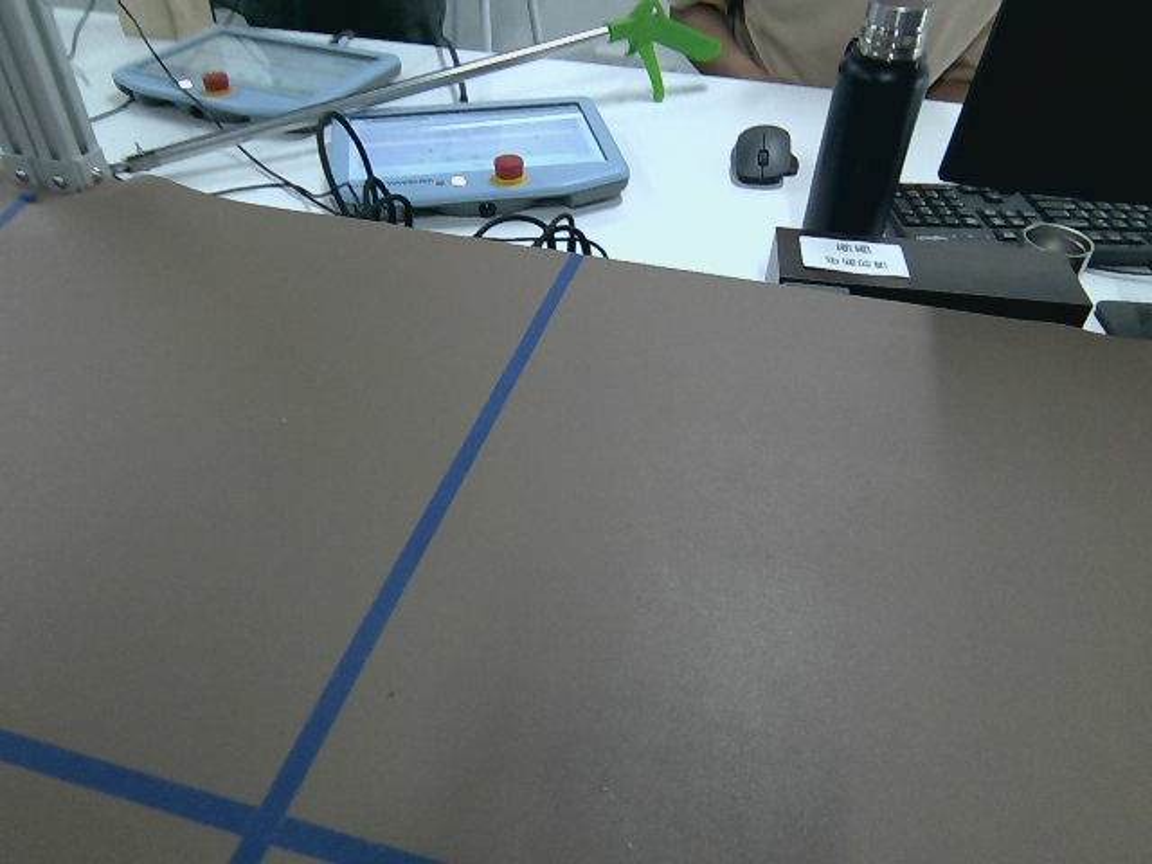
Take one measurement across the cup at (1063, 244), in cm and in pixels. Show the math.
True size ≈ 4.9 cm
Edges: (1031, 225), (1088, 258)
Size in the image = sqrt((1088 - 1031)^2 + (258 - 225)^2) = 66 px
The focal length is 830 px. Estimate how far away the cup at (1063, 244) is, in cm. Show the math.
Depth = focal length * true size / size in the image = 830 * 4.9 / 66 = 61.6 cm
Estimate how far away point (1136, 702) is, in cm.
32.8
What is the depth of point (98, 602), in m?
0.34
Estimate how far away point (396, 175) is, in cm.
75.4
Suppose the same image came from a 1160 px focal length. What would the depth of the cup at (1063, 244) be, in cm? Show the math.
Depth = focal length * true size / size in the image = 1160 * 4.9 / 66 = 86.1 cm
